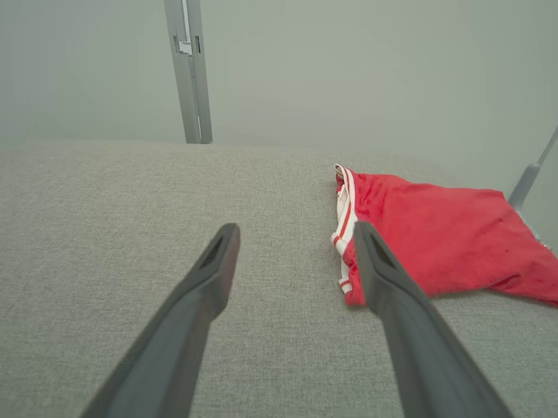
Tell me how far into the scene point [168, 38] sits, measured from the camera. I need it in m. 0.563
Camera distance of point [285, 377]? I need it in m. 0.178
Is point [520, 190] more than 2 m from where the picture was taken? No
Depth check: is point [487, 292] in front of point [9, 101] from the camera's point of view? Yes
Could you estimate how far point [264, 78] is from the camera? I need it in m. 0.625
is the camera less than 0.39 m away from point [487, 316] Yes
